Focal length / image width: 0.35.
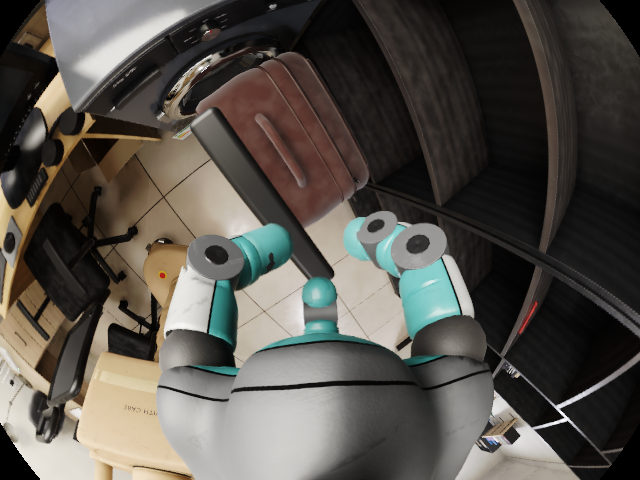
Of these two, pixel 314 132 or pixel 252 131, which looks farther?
pixel 314 132

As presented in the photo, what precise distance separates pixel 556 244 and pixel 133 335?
5.200 feet

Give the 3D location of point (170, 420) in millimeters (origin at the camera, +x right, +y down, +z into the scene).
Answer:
(-34, 41, 30)

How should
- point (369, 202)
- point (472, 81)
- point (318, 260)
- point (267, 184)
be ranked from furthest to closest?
point (369, 202) → point (472, 81) → point (318, 260) → point (267, 184)

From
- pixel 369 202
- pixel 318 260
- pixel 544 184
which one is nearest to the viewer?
pixel 318 260

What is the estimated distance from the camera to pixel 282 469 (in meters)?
0.02

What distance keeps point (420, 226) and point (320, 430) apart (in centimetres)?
8.0

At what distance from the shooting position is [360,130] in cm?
77.9

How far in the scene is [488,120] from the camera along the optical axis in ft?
1.67

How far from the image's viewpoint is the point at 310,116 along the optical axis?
47.6 centimetres

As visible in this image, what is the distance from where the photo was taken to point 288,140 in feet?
1.58

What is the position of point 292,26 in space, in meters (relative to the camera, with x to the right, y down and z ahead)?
(-0.082, -0.635, 0.439)

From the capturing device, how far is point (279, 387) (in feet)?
0.08

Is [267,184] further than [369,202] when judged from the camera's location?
No

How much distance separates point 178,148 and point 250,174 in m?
1.10

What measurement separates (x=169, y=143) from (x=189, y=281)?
3.991 feet

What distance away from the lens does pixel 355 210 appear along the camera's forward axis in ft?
4.40

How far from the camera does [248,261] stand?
0.281 feet

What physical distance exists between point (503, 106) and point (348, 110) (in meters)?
0.55

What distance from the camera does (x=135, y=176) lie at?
0.87 m

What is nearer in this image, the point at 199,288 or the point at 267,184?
the point at 199,288

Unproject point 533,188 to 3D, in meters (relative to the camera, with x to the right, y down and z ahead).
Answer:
(0.621, -0.150, 0.420)

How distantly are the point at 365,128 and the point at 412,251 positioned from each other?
2.771ft
